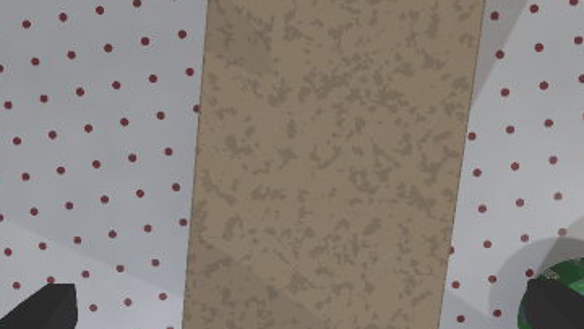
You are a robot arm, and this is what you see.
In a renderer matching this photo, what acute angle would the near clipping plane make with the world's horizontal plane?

13 degrees

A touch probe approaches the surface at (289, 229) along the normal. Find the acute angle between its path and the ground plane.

90 degrees

